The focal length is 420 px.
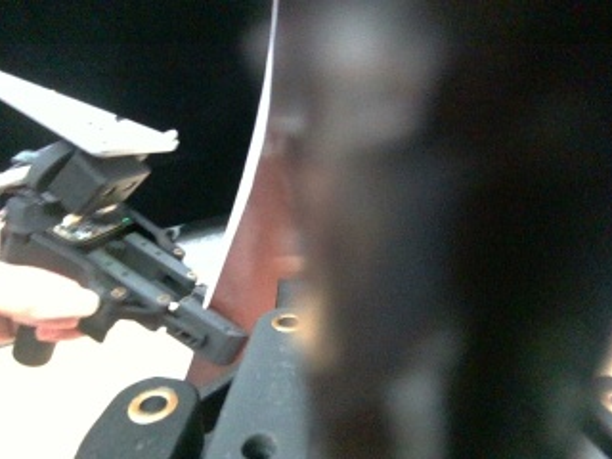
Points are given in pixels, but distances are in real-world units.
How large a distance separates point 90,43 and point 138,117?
22.4 cm

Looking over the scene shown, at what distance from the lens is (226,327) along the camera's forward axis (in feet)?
0.720

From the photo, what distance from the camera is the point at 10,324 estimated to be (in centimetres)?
24.3

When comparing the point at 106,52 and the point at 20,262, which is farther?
the point at 106,52

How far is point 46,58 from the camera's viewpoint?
1.029 m

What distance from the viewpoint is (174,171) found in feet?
4.478

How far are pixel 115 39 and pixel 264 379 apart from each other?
1243 mm

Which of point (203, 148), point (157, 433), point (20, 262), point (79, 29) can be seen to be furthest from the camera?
point (203, 148)

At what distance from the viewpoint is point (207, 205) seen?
1.512 m

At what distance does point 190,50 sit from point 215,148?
32.0cm

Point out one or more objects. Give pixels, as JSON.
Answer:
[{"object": "booklet", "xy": [482, 192]}]

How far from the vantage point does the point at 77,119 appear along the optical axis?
0.217m

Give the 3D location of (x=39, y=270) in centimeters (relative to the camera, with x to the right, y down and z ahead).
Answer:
(-13.2, 2.0, 20.5)

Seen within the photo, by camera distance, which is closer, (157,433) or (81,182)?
(157,433)

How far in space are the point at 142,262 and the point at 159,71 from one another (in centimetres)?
108.6

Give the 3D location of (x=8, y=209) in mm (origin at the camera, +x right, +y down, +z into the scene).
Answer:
(-148, -10, 206)

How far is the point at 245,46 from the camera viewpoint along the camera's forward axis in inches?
49.71

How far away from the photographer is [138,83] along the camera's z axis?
1163mm
